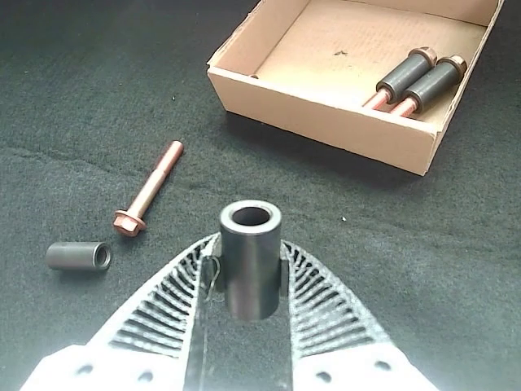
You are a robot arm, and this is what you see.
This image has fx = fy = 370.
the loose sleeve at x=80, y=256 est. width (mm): 18
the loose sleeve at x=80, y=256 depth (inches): 9.2
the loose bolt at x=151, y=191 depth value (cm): 25.7
